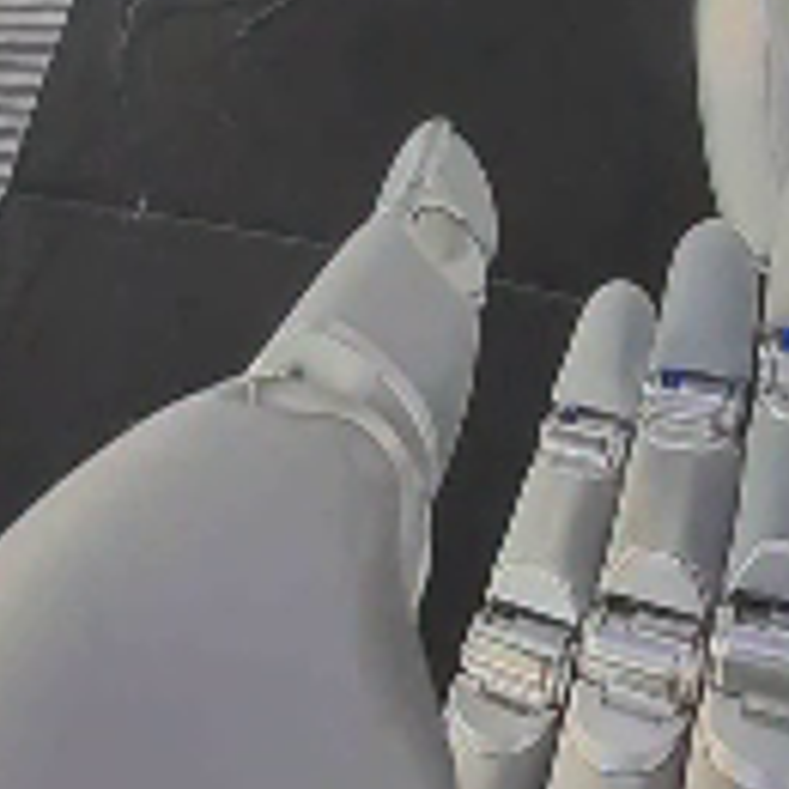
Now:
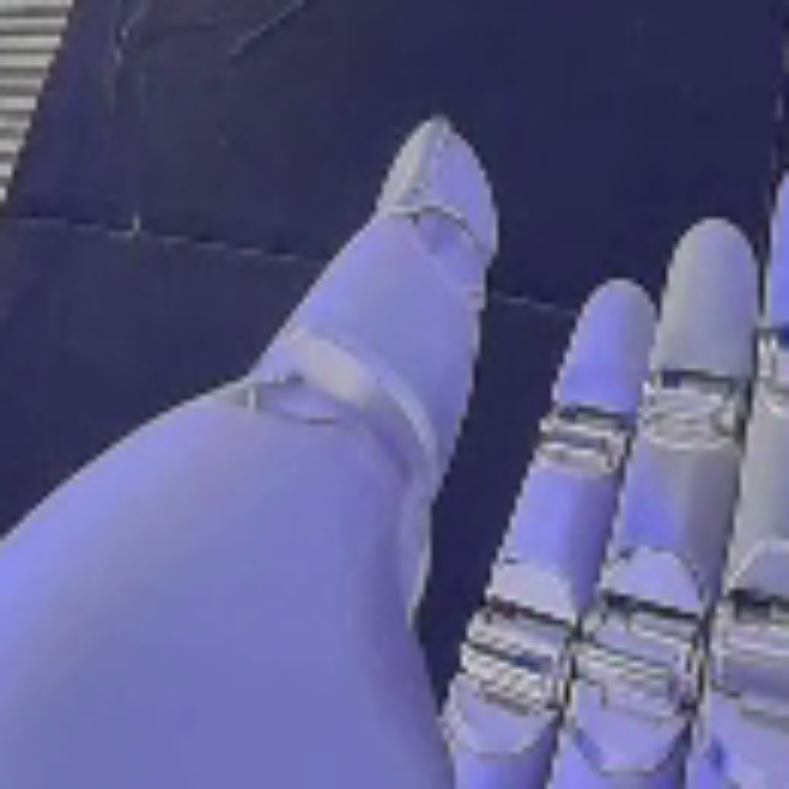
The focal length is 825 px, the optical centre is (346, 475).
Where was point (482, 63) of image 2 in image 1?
[485, 53]
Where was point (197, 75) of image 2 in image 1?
[204, 56]
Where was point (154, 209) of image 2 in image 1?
[161, 189]
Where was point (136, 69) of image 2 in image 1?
[143, 49]
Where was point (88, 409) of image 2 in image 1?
[94, 387]
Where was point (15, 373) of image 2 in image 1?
[22, 350]
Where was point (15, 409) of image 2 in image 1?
[22, 386]
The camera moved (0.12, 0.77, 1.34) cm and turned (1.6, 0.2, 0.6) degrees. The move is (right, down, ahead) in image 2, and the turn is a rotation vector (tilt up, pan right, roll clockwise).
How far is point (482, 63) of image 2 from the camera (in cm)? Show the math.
Match in image 1: (485, 53)
Lens distortion: too large to triangulate
Depth by eye ≈ 88.3 cm
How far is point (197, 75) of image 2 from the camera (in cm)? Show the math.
Match in image 1: (204, 56)
Lens distortion: too large to triangulate
Depth by eye ≈ 104.3 cm
